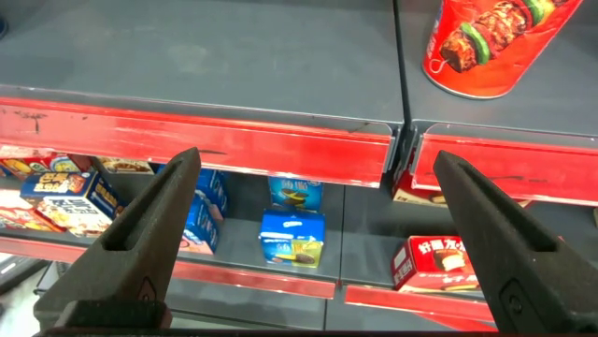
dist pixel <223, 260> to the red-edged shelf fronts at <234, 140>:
35cm.
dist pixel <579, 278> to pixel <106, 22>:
34cm.
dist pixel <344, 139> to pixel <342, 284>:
38cm.
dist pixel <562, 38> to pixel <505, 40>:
12cm.
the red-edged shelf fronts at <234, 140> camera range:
21cm.
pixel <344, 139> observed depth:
20cm.
